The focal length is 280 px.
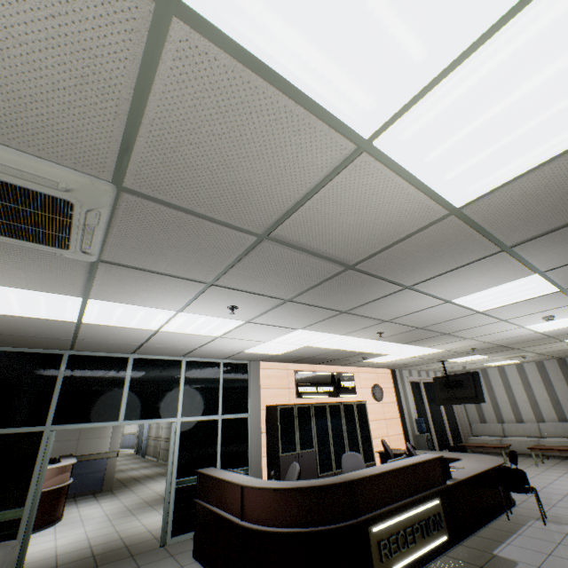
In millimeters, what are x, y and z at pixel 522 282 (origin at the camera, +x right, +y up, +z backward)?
(2847, 16, -3393)

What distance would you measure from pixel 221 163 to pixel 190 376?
582 cm

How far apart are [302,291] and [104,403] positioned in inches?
181

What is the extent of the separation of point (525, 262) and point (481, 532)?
4.90 m

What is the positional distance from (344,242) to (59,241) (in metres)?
2.12

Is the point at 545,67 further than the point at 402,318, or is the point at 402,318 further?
the point at 402,318

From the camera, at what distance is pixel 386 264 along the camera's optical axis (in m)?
2.74

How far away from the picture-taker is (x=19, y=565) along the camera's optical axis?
4.05 metres

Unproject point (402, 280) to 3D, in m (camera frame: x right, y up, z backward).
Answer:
(1.31, 0.03, -3.14)

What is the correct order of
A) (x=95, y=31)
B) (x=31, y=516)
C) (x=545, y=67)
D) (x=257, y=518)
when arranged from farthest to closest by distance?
(x=31, y=516) → (x=257, y=518) → (x=545, y=67) → (x=95, y=31)

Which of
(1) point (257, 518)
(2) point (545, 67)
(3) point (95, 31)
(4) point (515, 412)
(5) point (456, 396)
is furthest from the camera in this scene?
(4) point (515, 412)

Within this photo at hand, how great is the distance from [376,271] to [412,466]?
360 cm

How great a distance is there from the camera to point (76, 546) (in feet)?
17.2

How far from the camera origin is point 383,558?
353cm

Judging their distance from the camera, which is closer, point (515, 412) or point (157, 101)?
point (157, 101)

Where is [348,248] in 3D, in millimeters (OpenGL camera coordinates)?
(553, 301, -2439)

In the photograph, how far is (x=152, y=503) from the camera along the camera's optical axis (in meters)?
7.62

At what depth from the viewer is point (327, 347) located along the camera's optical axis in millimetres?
6297

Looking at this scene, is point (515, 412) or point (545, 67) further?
point (515, 412)

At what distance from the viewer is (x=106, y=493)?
9.08 meters

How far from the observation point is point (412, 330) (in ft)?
17.4

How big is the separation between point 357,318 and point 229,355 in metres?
3.39

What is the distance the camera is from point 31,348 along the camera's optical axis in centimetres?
491
